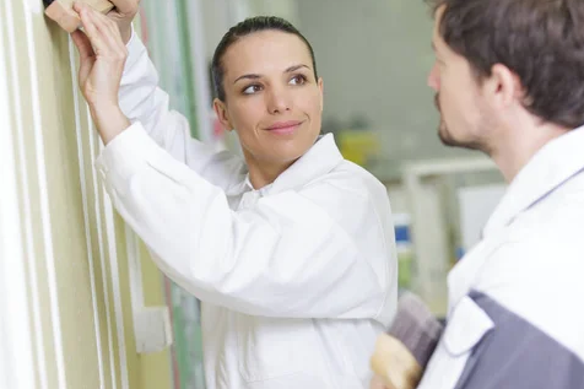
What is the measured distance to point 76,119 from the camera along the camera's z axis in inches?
51.2

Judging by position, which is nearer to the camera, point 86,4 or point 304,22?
point 86,4

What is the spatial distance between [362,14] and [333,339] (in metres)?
6.26

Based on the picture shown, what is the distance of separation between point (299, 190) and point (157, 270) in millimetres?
650

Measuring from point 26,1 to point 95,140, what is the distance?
0.38m

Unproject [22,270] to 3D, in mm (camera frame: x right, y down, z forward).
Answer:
(-293, 83, 967)

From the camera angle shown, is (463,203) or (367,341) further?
(463,203)

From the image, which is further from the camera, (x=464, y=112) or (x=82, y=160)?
(x=82, y=160)

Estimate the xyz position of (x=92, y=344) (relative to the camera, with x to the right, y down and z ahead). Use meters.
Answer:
(-0.29, 0.21, 1.28)

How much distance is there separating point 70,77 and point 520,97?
65 centimetres

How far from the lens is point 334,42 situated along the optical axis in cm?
738

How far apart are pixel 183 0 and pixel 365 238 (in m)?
1.95

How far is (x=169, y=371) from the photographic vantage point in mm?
1966

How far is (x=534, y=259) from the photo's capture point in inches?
36.0

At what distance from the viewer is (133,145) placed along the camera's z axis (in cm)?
119

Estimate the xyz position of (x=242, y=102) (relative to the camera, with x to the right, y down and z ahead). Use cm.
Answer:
(-8, -15, 142)

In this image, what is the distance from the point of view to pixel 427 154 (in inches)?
285

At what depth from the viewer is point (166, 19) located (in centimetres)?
280

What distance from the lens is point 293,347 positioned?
136cm

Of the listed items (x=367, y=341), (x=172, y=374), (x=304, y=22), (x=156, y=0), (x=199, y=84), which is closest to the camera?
(x=367, y=341)

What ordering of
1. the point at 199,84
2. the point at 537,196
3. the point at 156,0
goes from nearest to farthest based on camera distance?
1. the point at 537,196
2. the point at 156,0
3. the point at 199,84

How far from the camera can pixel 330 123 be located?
7.29 metres

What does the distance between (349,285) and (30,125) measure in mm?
519
